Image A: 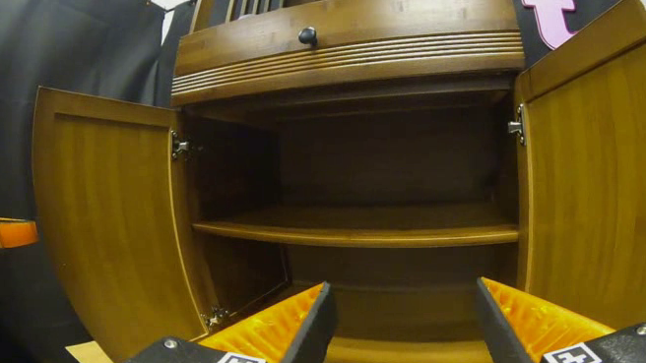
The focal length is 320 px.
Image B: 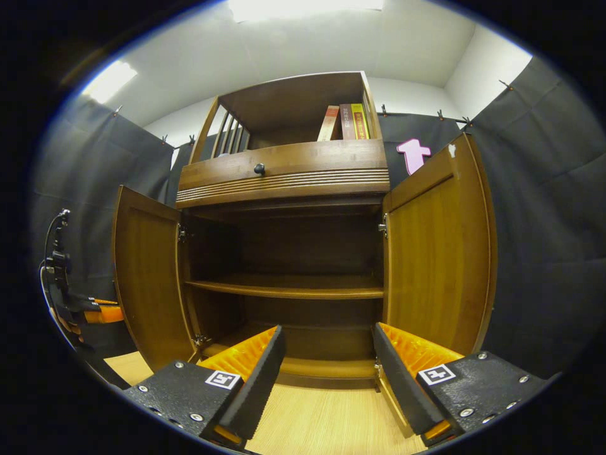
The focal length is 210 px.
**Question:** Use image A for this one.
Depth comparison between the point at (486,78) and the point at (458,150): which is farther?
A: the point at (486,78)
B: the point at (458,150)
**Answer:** B

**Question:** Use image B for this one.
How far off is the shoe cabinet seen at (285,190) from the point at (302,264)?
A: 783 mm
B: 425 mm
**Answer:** B

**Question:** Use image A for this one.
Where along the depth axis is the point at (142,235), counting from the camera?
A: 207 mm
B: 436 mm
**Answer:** B

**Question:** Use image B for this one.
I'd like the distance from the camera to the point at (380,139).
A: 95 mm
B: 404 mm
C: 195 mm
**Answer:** B

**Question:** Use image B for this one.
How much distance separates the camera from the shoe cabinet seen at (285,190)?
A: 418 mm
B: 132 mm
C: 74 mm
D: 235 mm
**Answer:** A

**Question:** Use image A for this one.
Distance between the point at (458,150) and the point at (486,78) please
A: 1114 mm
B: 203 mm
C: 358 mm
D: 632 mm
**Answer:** C

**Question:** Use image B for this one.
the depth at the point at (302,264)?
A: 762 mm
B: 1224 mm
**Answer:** A

